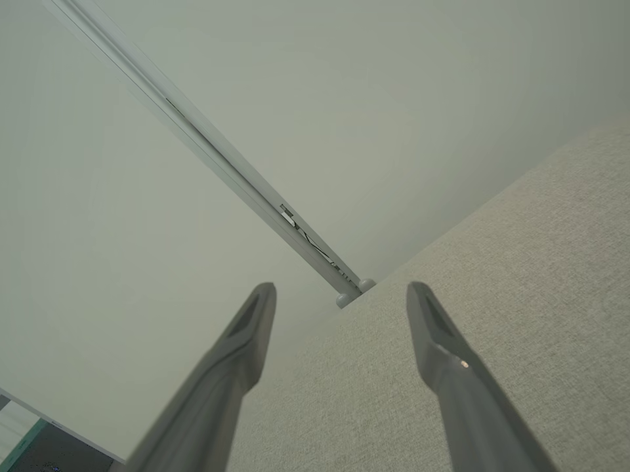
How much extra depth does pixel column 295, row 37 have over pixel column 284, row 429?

282 millimetres

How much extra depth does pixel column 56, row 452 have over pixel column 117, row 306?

1008 millimetres

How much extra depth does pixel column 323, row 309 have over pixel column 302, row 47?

212 millimetres

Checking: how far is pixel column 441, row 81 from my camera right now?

616 millimetres

